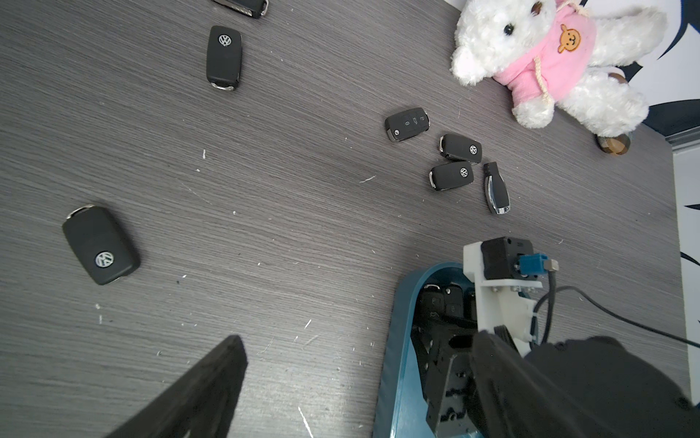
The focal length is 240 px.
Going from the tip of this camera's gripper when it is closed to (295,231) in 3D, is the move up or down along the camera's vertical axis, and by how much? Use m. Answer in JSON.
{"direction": "up", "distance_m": 0.030}

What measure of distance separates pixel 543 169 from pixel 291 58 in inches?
17.19

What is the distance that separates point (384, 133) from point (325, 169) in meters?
0.10

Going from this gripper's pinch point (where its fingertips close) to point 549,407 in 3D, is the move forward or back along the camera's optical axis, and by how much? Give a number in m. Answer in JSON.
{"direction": "back", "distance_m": 0.034}

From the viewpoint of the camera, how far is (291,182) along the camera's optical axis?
288 millimetres

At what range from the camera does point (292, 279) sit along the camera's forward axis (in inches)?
10.65

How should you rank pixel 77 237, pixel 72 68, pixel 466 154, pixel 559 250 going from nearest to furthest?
pixel 77 237 → pixel 72 68 → pixel 466 154 → pixel 559 250

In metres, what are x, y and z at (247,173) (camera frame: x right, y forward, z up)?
(-0.121, 0.275, 0.041)

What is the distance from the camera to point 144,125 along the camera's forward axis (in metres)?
0.25

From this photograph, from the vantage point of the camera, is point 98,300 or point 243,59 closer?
point 98,300

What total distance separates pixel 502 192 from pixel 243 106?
0.37 m

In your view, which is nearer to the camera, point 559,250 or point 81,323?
point 81,323

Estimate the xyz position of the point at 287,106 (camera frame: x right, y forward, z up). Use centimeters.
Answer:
(-8.4, 30.2, 12.2)

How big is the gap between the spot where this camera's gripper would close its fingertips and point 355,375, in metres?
0.21

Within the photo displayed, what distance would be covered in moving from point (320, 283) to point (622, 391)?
23.5 centimetres

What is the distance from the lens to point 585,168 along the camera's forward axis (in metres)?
0.46

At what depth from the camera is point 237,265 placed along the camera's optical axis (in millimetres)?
257

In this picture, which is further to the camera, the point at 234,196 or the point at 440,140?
the point at 440,140

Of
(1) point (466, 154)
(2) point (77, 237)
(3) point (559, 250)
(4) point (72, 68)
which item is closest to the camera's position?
(2) point (77, 237)

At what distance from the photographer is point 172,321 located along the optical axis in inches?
9.18

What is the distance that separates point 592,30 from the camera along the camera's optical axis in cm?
36.1

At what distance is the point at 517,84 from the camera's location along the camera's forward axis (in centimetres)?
39.2

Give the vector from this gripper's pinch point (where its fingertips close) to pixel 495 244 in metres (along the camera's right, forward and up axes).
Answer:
(0.113, 0.102, 0.026)

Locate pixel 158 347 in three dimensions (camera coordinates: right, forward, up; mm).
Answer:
(-182, 227, -118)

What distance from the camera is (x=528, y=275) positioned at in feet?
0.62

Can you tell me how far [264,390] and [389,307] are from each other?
15.5cm

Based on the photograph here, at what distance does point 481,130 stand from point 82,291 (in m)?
0.52
